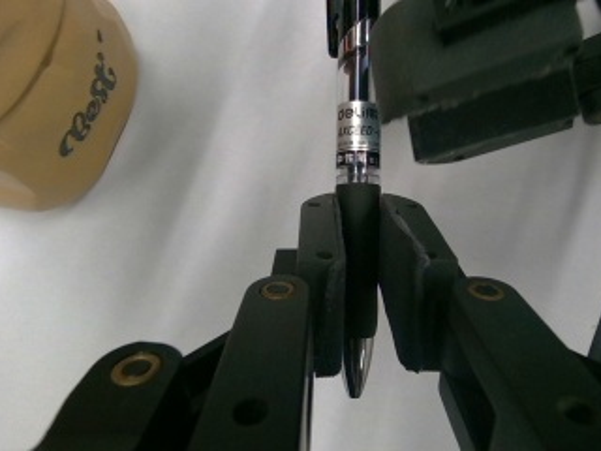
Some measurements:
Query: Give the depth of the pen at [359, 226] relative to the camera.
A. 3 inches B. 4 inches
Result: B
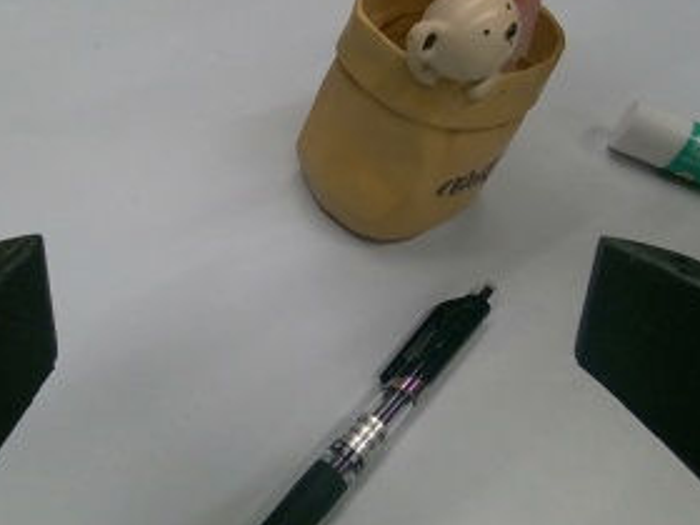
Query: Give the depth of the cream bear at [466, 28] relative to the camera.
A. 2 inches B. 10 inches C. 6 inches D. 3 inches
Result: C
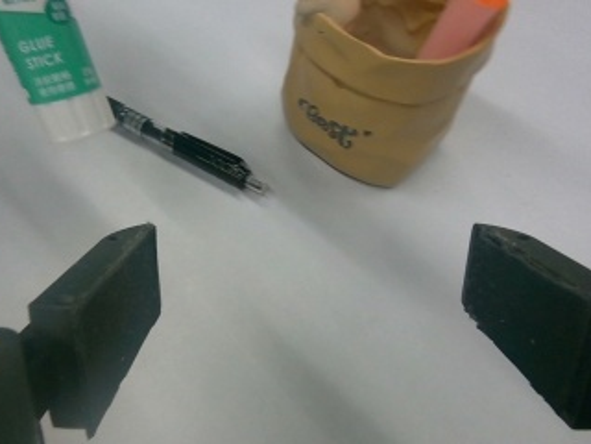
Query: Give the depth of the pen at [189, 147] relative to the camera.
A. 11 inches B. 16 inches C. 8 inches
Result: C
